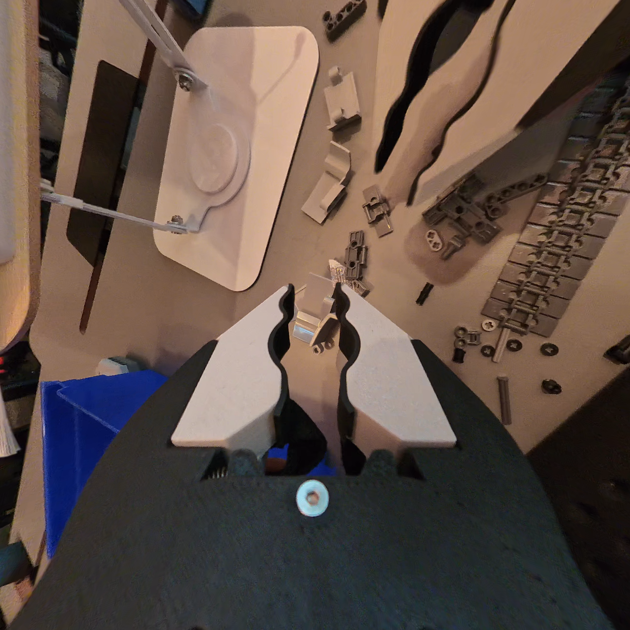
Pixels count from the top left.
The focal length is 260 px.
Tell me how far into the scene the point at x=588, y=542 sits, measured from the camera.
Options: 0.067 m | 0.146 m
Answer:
0.146 m
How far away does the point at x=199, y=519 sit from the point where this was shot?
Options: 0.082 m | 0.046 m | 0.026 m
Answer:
0.046 m
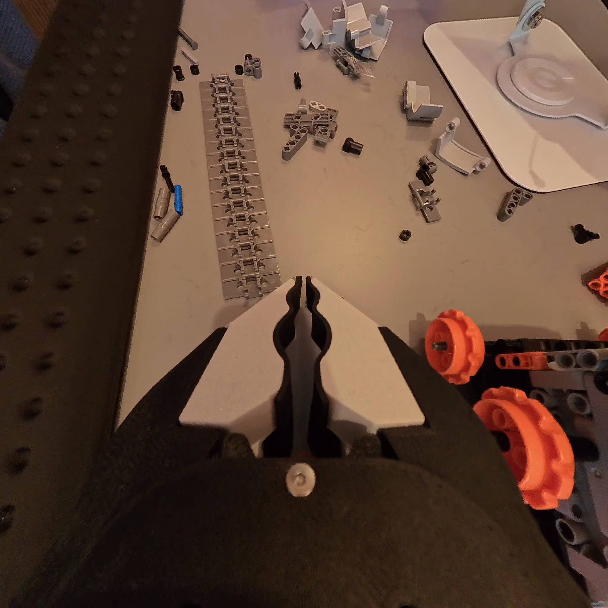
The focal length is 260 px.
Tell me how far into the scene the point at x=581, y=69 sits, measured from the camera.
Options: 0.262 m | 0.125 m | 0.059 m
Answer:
0.262 m
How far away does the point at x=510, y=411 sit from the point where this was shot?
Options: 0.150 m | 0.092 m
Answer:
0.092 m
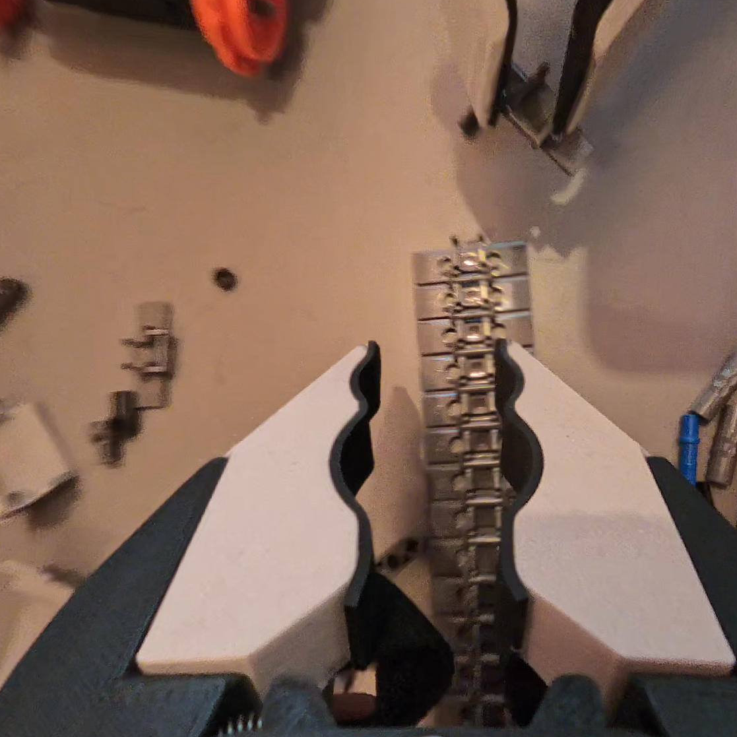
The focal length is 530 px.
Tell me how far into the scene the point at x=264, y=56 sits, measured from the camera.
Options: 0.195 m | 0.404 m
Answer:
0.195 m
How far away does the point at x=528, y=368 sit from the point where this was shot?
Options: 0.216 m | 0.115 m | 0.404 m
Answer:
0.115 m
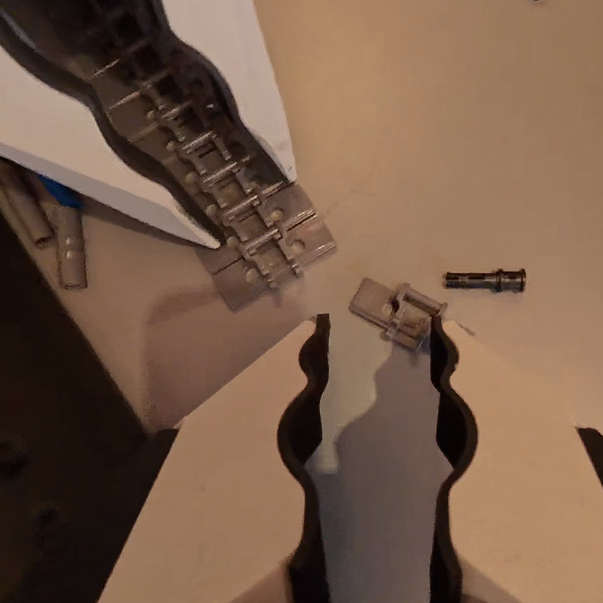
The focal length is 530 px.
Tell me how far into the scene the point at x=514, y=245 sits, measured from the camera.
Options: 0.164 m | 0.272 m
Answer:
0.164 m
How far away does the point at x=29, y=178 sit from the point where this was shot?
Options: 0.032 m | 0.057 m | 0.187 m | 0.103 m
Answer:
0.187 m
